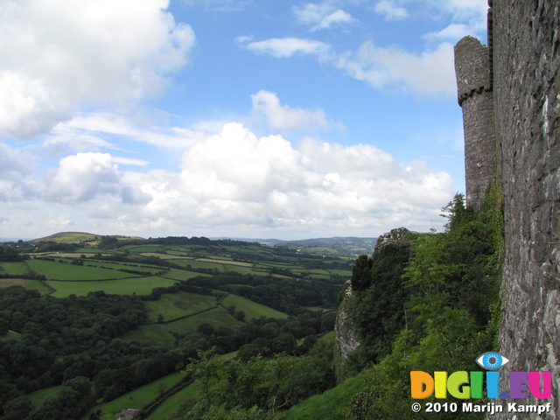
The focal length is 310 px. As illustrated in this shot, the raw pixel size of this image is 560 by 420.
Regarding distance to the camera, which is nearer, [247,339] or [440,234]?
[440,234]

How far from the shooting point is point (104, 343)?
64.1 m

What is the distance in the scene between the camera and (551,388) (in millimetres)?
2986

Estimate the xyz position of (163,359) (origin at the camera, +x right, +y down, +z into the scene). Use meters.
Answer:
(-20.78, 26.54, 54.62)

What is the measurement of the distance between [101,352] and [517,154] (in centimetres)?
7550

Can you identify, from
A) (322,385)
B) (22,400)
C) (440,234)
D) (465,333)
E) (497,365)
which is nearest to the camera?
(497,365)

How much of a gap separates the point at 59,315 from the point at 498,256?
81508 millimetres

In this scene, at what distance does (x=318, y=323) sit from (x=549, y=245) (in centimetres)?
8118

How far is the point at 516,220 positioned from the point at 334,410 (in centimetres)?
1402

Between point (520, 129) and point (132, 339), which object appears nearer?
point (520, 129)

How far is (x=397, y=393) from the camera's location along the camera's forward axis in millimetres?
9055

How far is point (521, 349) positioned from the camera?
176 inches

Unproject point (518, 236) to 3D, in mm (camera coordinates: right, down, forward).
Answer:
(4371, 489, 5629)

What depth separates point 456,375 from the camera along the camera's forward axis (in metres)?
7.95

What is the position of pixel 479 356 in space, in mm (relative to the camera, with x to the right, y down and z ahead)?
(4918, 3621, 7586)

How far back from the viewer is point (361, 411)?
12.2m

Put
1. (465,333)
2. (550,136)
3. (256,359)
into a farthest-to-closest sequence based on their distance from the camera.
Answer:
(256,359) > (465,333) > (550,136)

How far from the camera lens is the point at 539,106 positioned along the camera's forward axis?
360cm

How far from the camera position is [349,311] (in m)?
24.2

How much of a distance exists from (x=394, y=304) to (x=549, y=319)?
19123 millimetres

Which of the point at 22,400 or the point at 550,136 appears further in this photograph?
the point at 22,400

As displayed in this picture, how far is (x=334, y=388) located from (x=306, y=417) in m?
3.61

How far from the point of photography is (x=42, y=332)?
6244 cm
